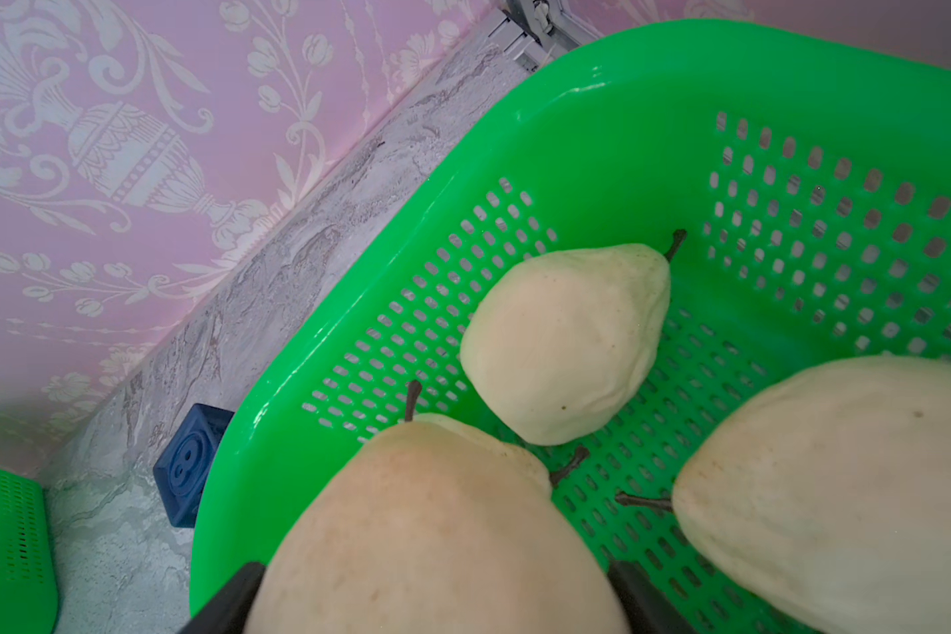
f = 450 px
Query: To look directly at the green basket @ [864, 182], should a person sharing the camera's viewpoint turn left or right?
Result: Right
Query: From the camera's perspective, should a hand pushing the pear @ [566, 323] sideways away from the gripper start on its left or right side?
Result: Left
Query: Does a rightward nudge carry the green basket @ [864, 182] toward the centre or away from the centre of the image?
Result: Away from the centre
